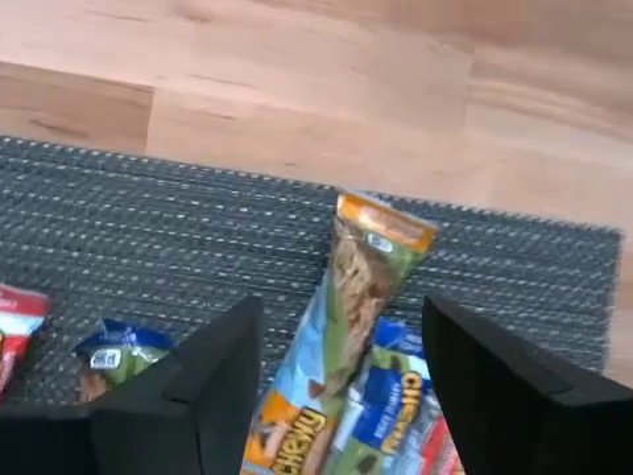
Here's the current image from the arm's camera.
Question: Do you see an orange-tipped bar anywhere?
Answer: Yes.

